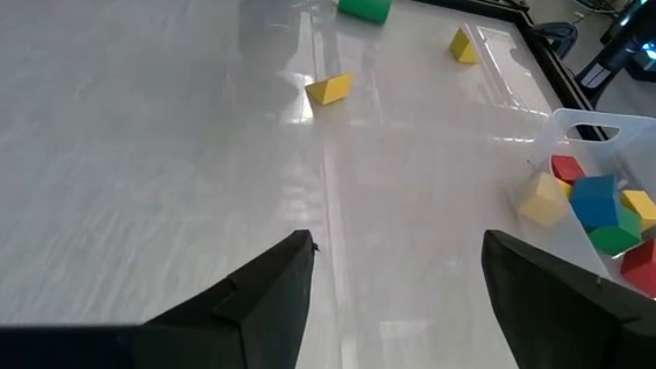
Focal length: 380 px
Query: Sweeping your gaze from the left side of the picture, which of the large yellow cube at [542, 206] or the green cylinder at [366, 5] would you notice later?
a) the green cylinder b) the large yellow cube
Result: b
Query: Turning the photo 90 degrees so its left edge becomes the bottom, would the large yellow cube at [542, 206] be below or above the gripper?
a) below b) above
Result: b
